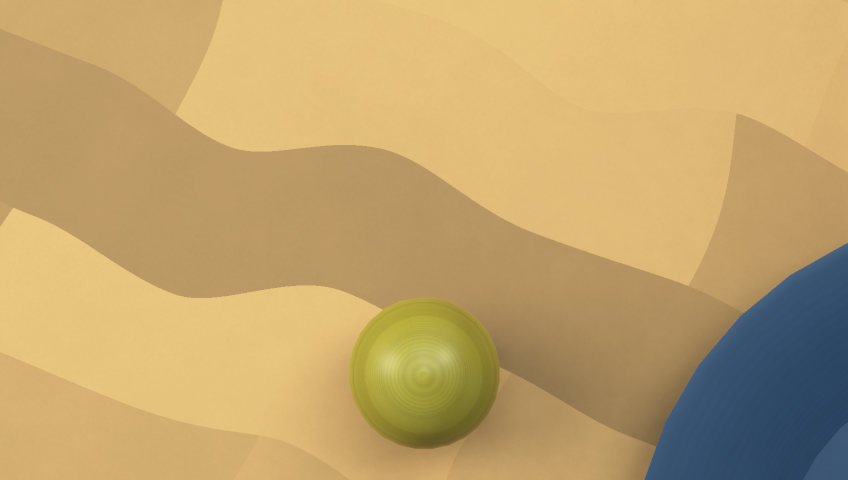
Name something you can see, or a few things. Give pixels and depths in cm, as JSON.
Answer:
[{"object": "ball", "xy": [424, 373], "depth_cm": 30.9}]

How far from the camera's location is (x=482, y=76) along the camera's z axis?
0.349 meters

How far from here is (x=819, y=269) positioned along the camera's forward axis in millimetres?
329

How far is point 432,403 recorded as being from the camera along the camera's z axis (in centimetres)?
31.0

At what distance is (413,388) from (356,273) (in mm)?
47

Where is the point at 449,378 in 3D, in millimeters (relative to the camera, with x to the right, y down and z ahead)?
(6, 31, 310)

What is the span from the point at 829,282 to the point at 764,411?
0.035 meters

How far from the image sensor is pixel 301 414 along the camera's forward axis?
34.4 centimetres

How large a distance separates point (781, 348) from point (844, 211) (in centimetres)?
4.2

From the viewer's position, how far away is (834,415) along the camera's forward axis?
13.28 inches

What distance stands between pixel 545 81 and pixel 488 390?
83 mm

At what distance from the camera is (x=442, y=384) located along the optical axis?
1.014 ft

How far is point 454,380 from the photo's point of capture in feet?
1.017

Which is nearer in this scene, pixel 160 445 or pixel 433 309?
pixel 433 309

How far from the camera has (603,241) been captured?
34.6 cm

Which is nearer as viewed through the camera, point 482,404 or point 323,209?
point 482,404

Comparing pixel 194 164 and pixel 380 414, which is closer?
pixel 380 414

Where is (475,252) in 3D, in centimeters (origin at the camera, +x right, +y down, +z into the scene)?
(1.3, 0.3, 34.6)
